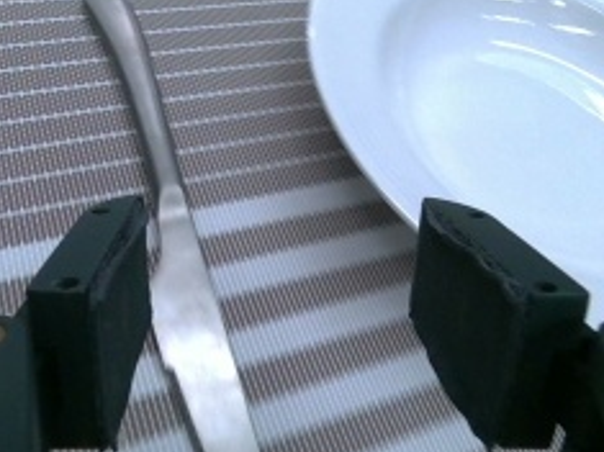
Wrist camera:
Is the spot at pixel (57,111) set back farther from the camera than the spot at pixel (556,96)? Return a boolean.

false

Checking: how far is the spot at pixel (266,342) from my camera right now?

0.168 metres

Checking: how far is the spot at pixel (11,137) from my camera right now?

0.183 metres

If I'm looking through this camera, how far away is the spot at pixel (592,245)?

0.215 metres

